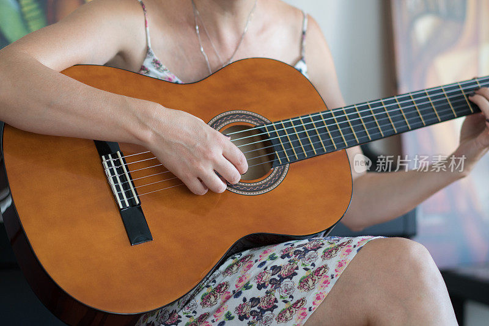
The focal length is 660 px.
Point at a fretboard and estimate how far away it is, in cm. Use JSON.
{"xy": [370, 121], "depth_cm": 95.8}
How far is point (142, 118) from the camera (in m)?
0.81
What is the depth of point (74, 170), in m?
0.79
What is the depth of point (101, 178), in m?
0.80
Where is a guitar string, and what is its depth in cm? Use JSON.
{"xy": [354, 113], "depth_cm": 95.5}
